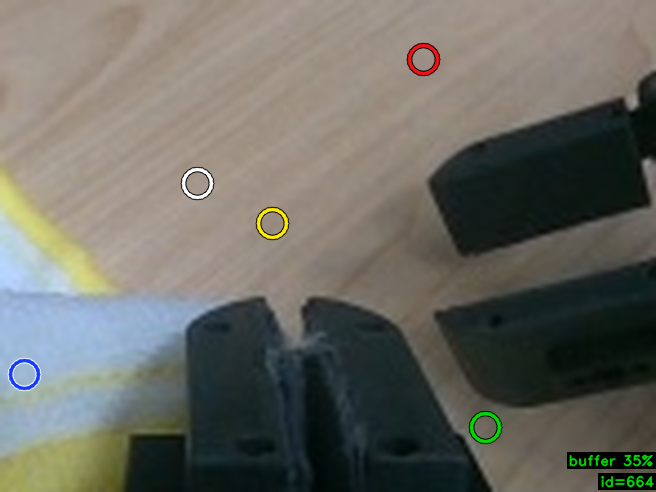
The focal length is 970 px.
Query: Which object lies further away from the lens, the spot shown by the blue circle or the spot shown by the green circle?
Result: The spot shown by the green circle.
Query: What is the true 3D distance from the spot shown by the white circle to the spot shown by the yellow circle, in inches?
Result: About 0.8 inches.
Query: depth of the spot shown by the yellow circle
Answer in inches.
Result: About 8.8 inches.
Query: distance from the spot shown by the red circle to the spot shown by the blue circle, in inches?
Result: About 7.5 inches.
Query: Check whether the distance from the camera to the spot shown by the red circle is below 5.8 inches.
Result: No.
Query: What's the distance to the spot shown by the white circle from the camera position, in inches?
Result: About 8.9 inches.
